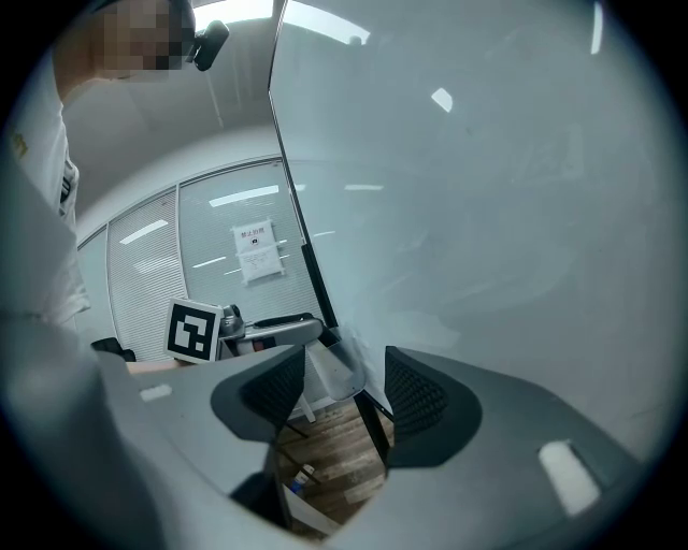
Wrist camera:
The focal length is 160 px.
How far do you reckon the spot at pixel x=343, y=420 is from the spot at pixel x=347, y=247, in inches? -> I get 57.4 in.
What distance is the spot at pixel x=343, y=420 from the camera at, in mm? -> Depth: 1019 mm.
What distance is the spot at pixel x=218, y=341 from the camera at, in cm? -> Maybe 13.9 cm.
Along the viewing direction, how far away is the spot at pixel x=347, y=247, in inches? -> Around 7.2 in.
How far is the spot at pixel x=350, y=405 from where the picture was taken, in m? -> That's 1.159 m.
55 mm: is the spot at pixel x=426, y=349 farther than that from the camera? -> Yes
